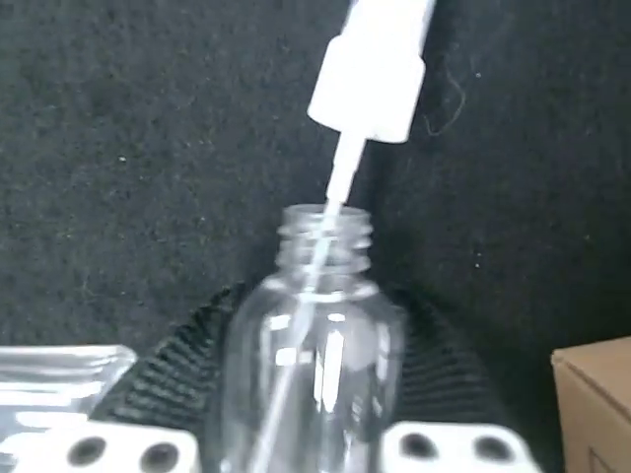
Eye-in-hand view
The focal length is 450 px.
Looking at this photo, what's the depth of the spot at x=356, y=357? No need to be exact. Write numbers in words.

Four inches.

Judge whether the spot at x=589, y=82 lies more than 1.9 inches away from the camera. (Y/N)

Y.

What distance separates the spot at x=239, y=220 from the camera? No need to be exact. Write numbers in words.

Five inches.

